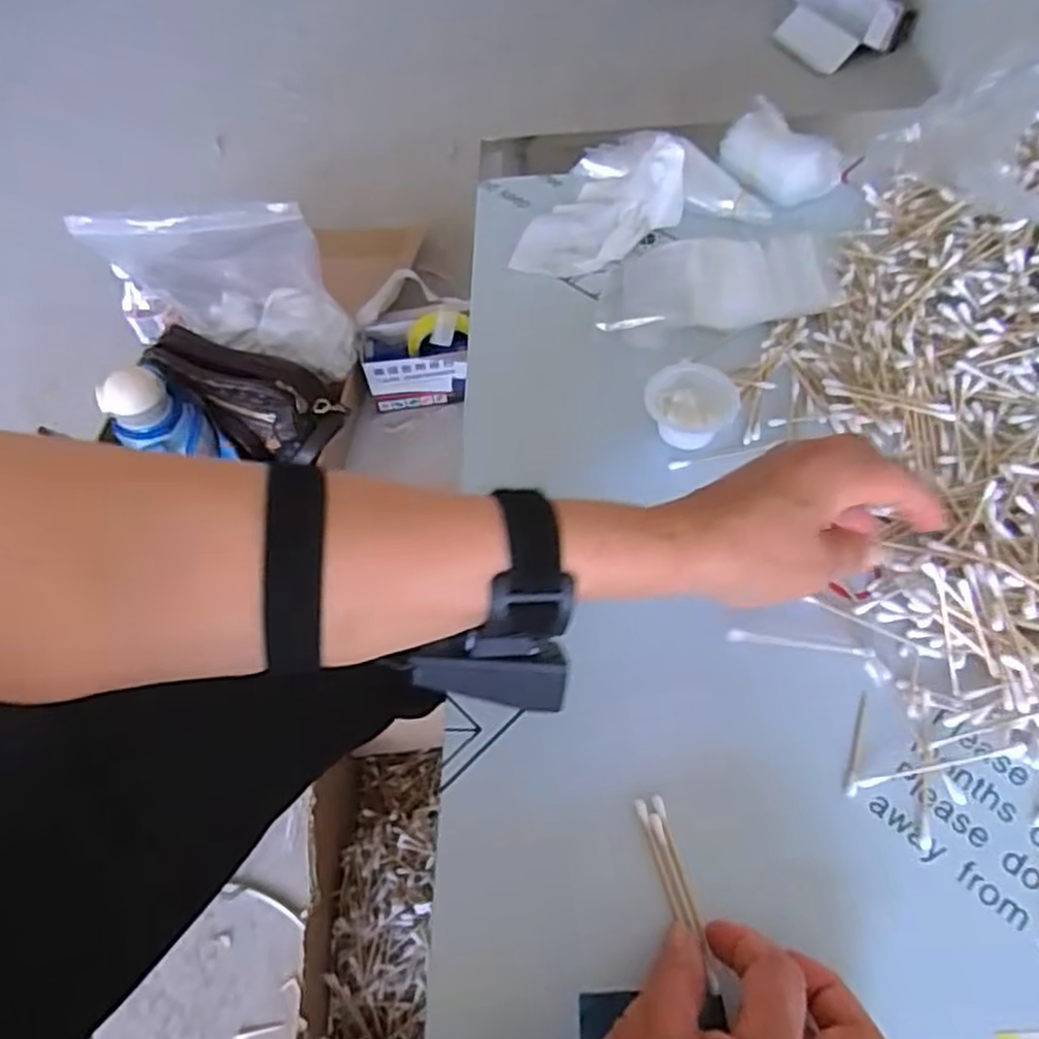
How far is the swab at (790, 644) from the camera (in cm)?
38.7
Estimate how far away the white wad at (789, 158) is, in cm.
58.0
